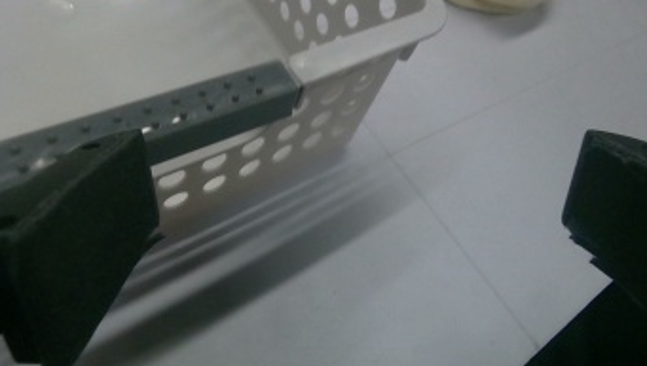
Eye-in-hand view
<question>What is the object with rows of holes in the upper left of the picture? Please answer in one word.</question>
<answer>Basket</answer>
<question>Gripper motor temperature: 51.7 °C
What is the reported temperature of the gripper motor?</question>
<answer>51.7 °C</answer>
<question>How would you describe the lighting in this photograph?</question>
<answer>Dim, with soft shadows</answer>
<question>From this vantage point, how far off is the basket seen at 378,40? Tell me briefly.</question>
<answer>Estimated at 11.8 cm.</answer>
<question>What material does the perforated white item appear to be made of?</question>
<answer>It appears to be made of plastic.</answer>
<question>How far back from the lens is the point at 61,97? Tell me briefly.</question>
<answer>Looks like 18.5 cm.</answer>
